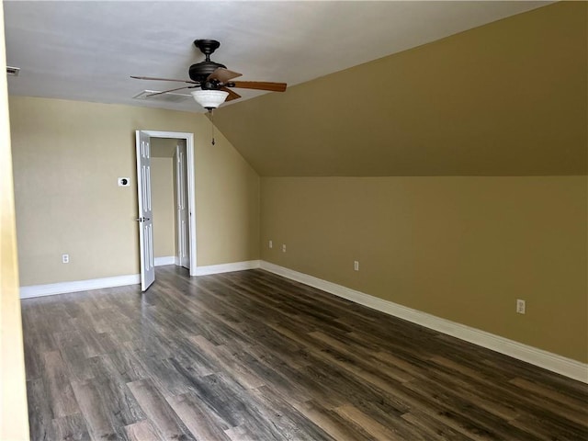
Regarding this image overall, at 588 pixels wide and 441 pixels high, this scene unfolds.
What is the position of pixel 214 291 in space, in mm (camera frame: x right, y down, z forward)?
(-1058, 948, 5508)

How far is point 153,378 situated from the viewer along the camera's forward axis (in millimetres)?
3129

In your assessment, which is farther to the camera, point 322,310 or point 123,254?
point 123,254

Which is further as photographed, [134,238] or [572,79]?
[134,238]

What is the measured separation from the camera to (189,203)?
6309 mm

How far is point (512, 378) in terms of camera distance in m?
3.12

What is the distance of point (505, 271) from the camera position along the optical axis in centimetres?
356

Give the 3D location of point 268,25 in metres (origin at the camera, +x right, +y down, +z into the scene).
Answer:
(-0.16, -1.24, 2.63)

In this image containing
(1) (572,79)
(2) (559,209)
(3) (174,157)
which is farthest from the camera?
(3) (174,157)

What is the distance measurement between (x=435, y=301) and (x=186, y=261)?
13.8ft

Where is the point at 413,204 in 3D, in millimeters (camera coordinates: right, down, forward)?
(1257, -169, 4336)

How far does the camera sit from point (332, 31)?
2736 millimetres

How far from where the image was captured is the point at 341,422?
2564mm

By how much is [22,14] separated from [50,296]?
3.87m

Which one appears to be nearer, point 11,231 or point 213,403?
point 11,231

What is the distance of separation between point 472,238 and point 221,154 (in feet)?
13.2

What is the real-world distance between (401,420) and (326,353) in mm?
1078

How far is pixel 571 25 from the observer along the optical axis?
2.25 m

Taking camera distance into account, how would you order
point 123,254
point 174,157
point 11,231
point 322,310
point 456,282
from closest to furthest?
point 11,231 → point 456,282 → point 322,310 → point 123,254 → point 174,157

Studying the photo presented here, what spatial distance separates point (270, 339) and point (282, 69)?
8.12 ft

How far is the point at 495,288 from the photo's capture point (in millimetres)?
3637

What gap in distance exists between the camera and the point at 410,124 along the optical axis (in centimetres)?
371

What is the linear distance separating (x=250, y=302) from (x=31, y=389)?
2.48 m
